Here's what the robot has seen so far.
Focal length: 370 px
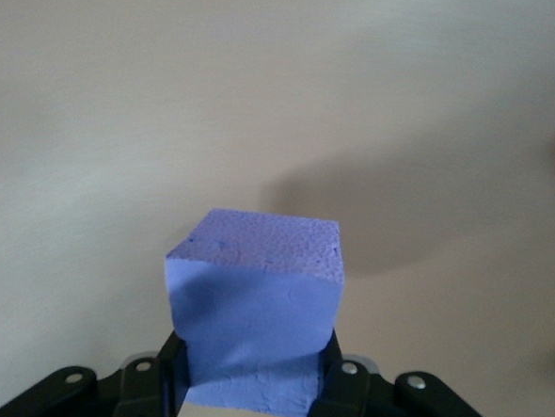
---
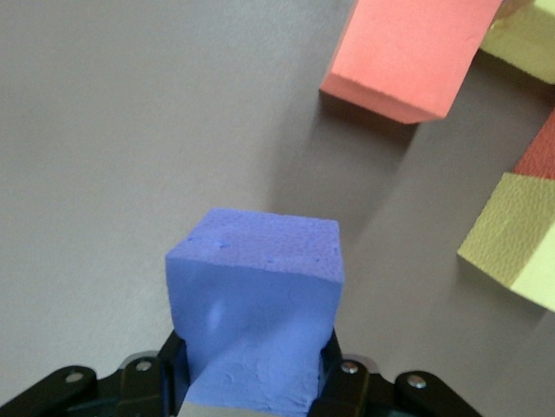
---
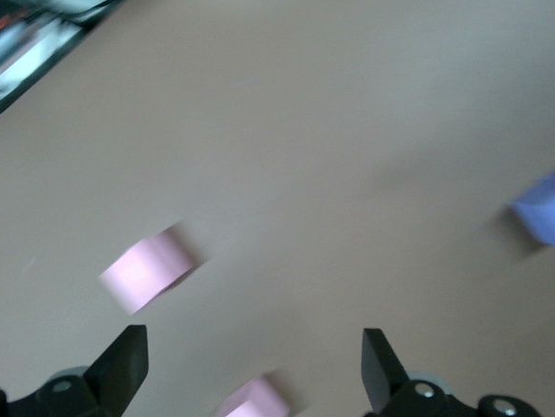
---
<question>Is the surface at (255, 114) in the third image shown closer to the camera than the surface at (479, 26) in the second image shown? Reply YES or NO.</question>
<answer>NO.</answer>
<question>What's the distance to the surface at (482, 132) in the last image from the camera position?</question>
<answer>40.7 cm.</answer>
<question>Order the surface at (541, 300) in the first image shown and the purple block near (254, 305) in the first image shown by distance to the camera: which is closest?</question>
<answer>The purple block near (254, 305) in the first image shown.</answer>
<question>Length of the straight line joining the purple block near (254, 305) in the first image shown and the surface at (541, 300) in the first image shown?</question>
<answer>21.0 cm.</answer>
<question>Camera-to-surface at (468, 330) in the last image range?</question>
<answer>43.6 cm.</answer>
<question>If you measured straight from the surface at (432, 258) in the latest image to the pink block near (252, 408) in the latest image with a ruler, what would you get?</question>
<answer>28.0 cm.</answer>
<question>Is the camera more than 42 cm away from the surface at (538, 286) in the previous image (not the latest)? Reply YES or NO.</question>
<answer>NO.</answer>
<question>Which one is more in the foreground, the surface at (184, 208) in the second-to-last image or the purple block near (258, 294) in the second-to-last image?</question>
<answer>The purple block near (258, 294) in the second-to-last image.</answer>
